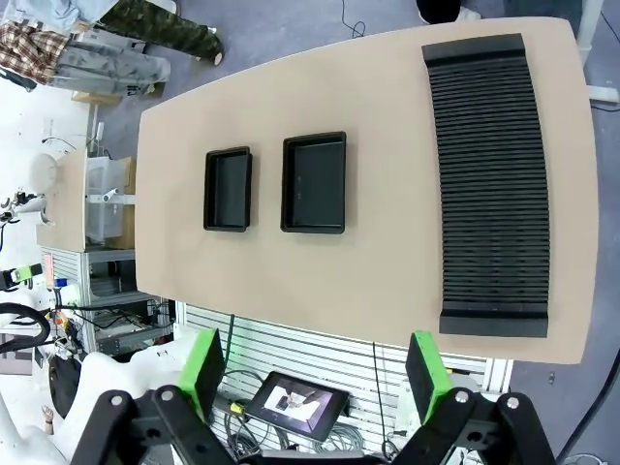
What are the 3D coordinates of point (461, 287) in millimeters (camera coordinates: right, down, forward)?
(245, 73, 521)

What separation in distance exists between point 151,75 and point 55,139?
1.481m

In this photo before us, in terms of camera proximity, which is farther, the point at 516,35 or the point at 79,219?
the point at 79,219

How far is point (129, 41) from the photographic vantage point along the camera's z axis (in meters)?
2.332

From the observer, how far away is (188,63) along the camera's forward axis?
7.144ft

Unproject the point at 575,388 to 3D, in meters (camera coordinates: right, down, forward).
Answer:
(1.135, 0.628, 1.067)

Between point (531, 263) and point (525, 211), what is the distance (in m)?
0.081

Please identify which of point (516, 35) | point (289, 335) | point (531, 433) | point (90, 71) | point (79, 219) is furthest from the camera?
point (90, 71)

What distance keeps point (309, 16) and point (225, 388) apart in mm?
1837

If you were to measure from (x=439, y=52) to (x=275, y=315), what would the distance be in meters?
0.614

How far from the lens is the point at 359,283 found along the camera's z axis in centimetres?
63.9

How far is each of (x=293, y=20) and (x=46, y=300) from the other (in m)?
2.107

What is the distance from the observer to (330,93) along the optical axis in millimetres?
655

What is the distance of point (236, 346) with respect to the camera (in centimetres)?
100.4

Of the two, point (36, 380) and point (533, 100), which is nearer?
point (533, 100)

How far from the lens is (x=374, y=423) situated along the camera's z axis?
770 mm

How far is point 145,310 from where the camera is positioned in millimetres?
2256

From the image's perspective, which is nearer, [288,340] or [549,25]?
[549,25]

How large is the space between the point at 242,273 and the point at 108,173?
171.0 cm

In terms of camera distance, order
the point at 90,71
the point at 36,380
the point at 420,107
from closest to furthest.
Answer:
the point at 420,107, the point at 90,71, the point at 36,380

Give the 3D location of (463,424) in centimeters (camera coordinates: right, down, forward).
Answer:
(4.4, 5.2, 8.2)

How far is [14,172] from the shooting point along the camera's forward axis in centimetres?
235.3

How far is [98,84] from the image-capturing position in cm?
198.9
